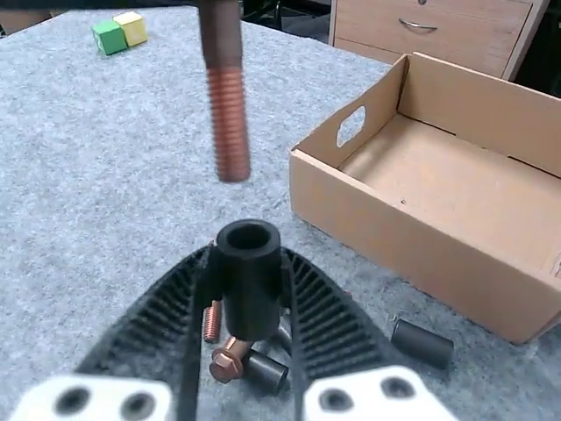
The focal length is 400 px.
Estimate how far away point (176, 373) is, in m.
0.083
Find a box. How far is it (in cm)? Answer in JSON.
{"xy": [443, 192], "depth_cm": 33.4}
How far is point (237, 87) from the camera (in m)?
0.111
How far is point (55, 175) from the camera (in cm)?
39.6
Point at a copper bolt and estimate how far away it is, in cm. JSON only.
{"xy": [226, 367], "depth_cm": 22.8}
